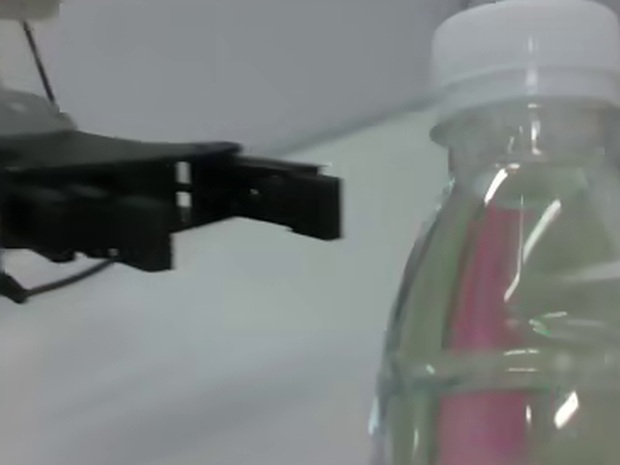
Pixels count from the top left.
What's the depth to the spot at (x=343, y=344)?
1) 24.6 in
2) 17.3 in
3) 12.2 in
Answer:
1)
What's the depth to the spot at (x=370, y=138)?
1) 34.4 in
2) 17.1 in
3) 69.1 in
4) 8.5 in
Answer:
1)
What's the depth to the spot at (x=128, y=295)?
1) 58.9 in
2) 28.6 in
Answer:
2)
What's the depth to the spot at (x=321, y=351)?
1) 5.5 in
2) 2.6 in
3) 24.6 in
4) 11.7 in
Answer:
3)
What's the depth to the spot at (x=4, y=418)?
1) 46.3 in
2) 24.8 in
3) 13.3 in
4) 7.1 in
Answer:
2)
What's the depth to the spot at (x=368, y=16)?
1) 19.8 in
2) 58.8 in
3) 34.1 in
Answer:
3)
